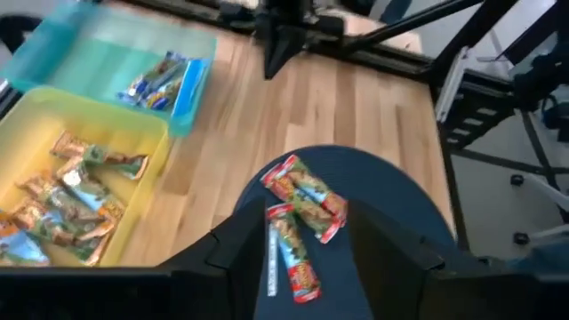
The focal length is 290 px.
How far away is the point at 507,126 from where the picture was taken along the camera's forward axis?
6.802 ft

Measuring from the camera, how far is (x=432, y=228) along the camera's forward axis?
48.8 cm

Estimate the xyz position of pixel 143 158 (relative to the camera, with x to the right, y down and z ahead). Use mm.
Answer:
(-204, -5, 409)

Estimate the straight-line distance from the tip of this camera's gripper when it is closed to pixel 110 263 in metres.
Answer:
0.32

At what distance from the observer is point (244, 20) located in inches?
17.45

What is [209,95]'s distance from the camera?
1.703 feet

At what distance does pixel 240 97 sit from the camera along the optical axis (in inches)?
20.93

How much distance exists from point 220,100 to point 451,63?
49.3 centimetres

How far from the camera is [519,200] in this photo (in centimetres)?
175.2

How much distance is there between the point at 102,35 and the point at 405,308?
0.64 meters

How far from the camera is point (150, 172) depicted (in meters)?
0.38

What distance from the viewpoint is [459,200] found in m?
0.53

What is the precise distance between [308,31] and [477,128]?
23.18 inches

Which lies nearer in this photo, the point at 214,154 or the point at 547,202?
the point at 214,154

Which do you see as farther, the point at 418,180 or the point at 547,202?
the point at 547,202

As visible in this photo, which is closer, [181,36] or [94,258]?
[94,258]

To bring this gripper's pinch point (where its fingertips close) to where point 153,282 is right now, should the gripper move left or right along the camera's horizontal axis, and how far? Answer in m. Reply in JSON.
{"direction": "left", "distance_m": 0.026}

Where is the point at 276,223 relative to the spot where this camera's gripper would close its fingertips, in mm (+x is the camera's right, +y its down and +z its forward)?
(-25, 70, 308)

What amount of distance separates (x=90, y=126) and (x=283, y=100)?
1.049 feet

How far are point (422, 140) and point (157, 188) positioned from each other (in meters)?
0.50

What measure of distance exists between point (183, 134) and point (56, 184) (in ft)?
0.59

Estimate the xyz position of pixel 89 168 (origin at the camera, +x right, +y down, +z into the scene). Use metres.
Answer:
(-0.275, 0.008, 0.397)

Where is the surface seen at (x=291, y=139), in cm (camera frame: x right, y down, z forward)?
(0.8, -4.1, 51.2)

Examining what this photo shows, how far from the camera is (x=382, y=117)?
0.59 meters

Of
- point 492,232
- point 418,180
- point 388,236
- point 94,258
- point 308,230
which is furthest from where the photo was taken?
point 492,232

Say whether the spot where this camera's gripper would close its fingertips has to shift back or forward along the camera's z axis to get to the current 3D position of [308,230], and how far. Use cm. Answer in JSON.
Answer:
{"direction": "forward", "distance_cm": 32.6}

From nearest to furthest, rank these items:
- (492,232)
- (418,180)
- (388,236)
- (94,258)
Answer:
(388,236) < (94,258) < (418,180) < (492,232)
